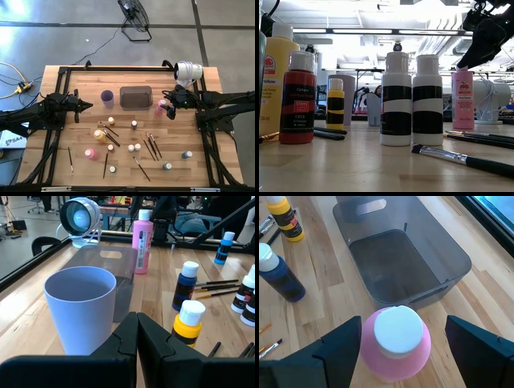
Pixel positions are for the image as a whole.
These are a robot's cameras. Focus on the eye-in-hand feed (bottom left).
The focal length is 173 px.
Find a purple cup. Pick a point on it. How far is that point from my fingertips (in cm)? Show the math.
Where the fingertips would meet: at (137, 323), depth: about 11.0 cm
Purple cup: at (81, 311), depth: about 16.4 cm
Ahead = object depth - fingertip depth = 16.4 - 11.0 = 5.4 cm
Right of the fingertips: about -4.9 cm
Down from the fingertips: about -0.2 cm
Total distance = sqrt(ahead^2 + right^2 + down^2) = sqrt(5.4^2 + (-4.9)^2 + (-0.2)^2) = 7.3 cm
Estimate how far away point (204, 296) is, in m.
0.405
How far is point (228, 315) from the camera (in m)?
0.349
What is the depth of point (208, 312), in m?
0.357
